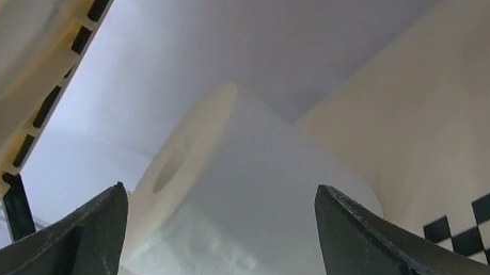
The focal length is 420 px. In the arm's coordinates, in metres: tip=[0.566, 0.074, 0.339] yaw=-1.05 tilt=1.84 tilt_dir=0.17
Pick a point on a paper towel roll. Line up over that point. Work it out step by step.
Paper towel roll: pixel (221, 233)
Where the gripper would land: (222, 194)
Offset right in the picture ≈ -0.027 m
Offset up in the picture ≈ 0.023 m (measured in the arm's xy plane; from this camera angle, the point appears below the landing spot)
Picture right, in the arm's axes = (cos(yaw), sin(yaw)) = (cos(-1.05), sin(-1.05)) = (0.498, -0.867)
Picture up, in the arm's axes = (-sin(yaw), cos(yaw)) = (0.867, 0.498)
Move = offset right × picture right + offset up × picture up = -0.027 × (0.498, -0.867) + 0.023 × (0.867, 0.498) = (0.006, 0.035) m
Target = tip + move = (0.566, 0.074) + (0.006, 0.035) = (0.572, 0.109) m
Length of the move = √(0.006² + 0.035²) = 0.036 m
Lined up to begin with (within 0.02 m)? 0.036 ≥ 0.02, so no
